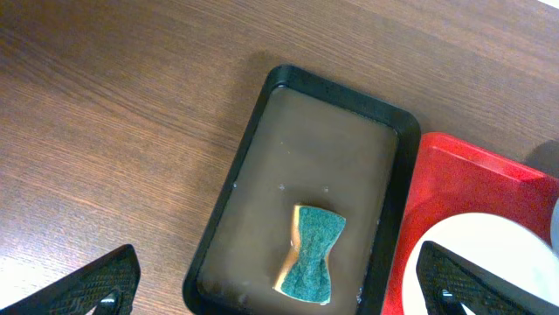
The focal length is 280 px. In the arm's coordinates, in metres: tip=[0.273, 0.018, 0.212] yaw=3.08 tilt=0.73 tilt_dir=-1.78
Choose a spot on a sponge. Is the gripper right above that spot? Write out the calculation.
Sponge: pixel (317, 226)
Where the gripper would land: (254, 242)
Error right in the image ~ 0.065 m
Error up in the image ~ 0.017 m
Image right, in the arm's axes = (cos(yaw), sin(yaw)) = (cos(3.08), sin(3.08)) = (-0.998, 0.062)
Image up, in the arm's axes = (-sin(yaw), cos(yaw)) = (-0.062, -0.998)
Move = error right * image right + error up * image up = 0.065 * (-0.998, 0.062) + 0.017 * (-0.062, -0.998) = (-0.066, -0.013) m
Goal = tip + move = (0.273, 0.018) + (-0.066, -0.013) = (0.207, 0.005) m
Length of the move = sqrt((-0.066)**2 + (-0.013)**2) = 0.067 m
Lined up (within 0.02 m)? 0.067 >= 0.02, so no
